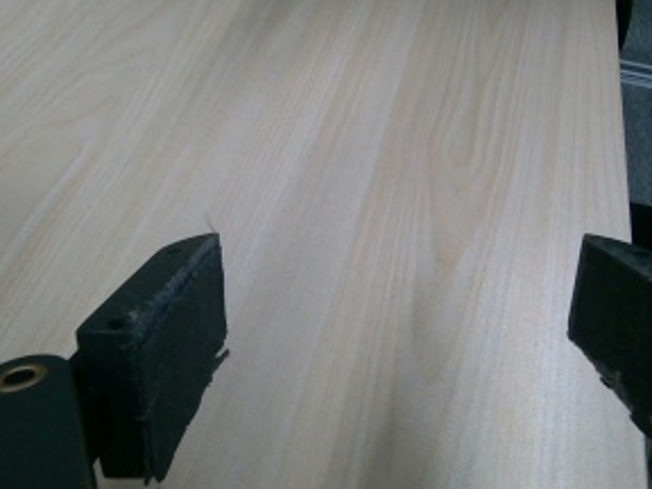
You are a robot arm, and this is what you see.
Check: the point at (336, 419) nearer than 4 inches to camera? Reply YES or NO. NO.
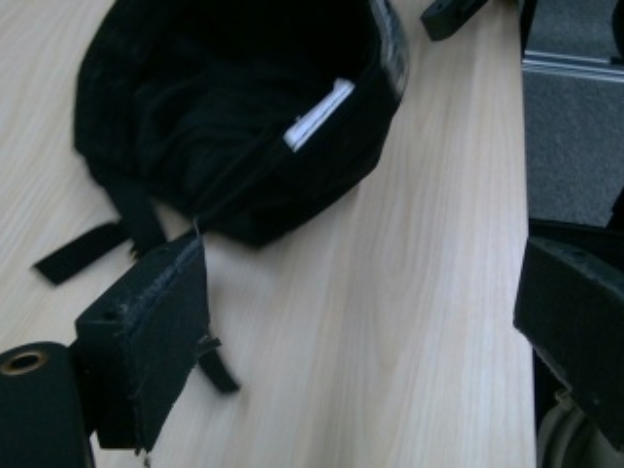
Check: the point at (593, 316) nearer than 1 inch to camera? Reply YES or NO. NO.
